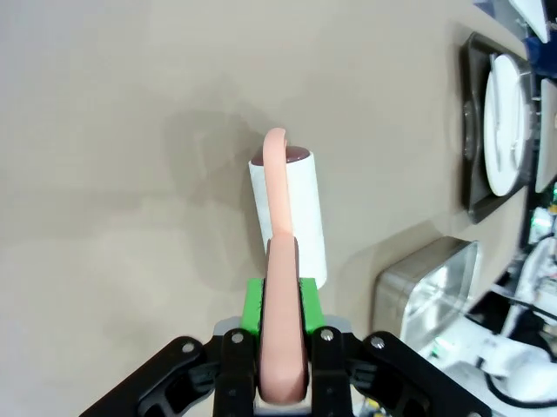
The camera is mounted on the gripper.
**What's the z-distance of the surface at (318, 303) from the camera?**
12.8cm

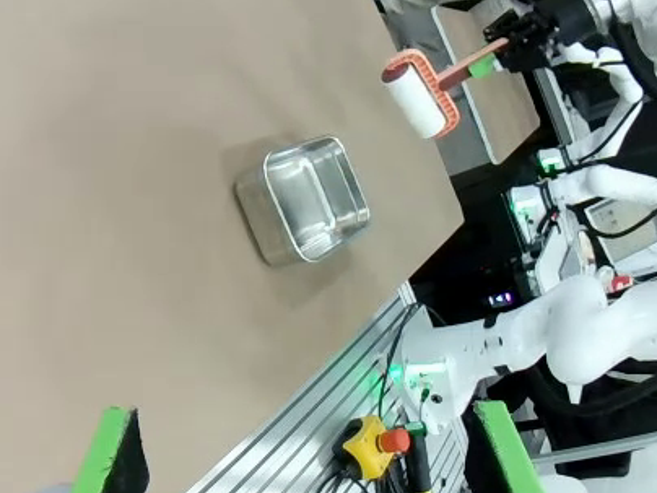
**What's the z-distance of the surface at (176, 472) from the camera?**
47.1cm

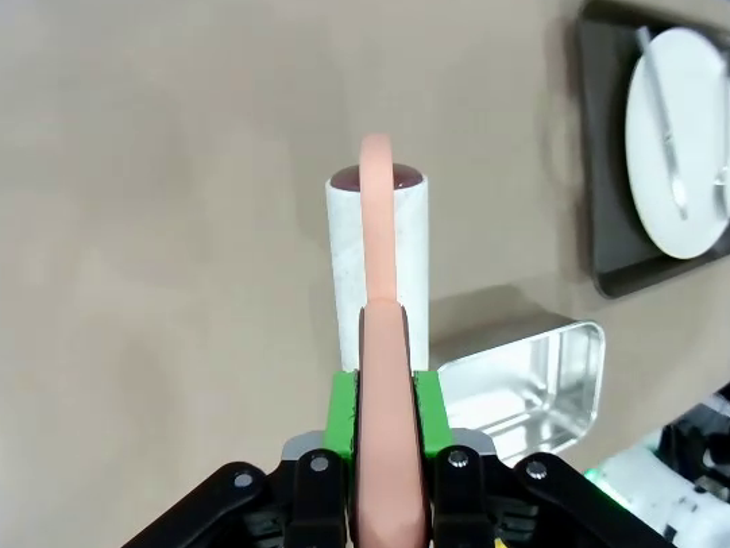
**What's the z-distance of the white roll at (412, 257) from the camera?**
19.1cm

